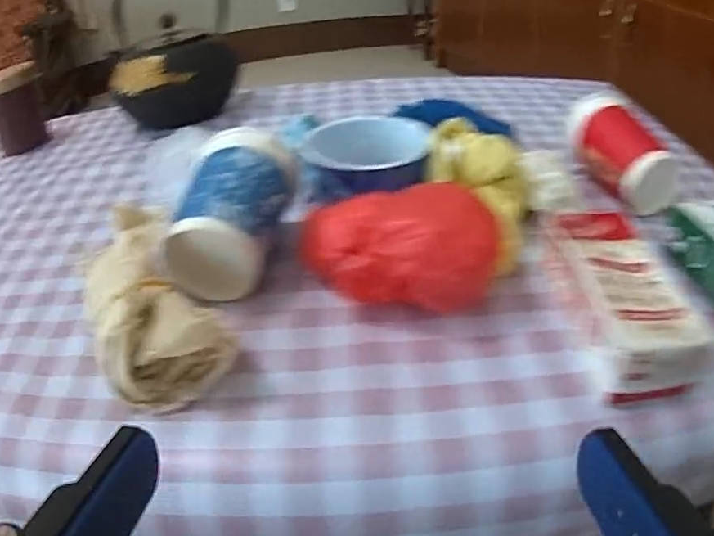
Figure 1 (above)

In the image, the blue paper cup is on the left.
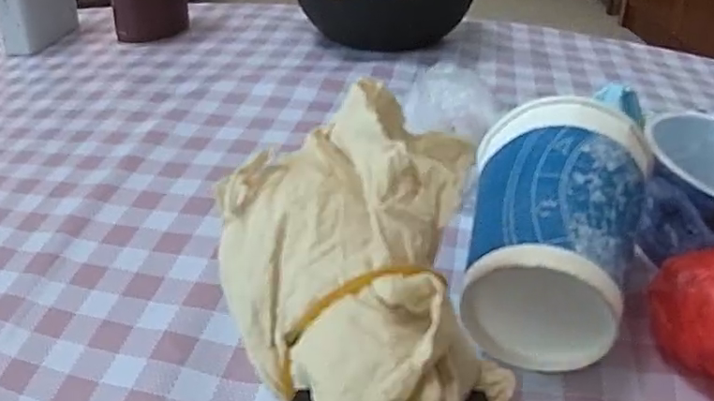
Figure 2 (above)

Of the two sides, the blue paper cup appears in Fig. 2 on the right.
